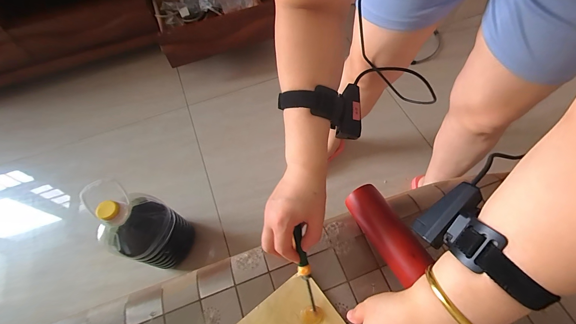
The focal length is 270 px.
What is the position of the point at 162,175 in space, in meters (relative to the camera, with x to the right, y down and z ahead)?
(-0.460, 0.049, 0.999)

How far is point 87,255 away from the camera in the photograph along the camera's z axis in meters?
0.806

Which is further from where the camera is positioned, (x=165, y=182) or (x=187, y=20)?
(x=187, y=20)

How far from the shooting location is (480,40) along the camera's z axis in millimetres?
478

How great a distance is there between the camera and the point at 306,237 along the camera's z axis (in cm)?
34.5

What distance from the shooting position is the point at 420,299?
236mm

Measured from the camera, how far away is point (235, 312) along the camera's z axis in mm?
366

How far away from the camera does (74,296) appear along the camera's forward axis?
2.282 ft

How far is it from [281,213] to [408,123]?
0.865 meters

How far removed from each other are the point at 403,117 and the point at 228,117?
0.686 metres

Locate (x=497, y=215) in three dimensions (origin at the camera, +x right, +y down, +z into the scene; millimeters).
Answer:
(162, 42, 211)

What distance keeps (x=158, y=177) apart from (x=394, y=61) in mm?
849

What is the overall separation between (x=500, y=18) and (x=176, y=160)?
1023 mm

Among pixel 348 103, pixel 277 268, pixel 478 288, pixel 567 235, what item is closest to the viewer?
pixel 567 235

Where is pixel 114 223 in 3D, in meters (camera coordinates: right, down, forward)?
(-0.369, 0.131, 0.577)

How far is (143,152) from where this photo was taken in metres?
1.061

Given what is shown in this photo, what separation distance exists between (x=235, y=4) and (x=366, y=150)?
749mm

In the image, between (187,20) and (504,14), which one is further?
(187,20)

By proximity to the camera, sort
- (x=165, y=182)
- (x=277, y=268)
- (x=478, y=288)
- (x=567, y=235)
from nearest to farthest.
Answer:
(x=567, y=235), (x=478, y=288), (x=277, y=268), (x=165, y=182)

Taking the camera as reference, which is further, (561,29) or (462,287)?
(561,29)

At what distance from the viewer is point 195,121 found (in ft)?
3.550

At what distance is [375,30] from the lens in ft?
1.642

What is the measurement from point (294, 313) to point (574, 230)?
0.298 metres
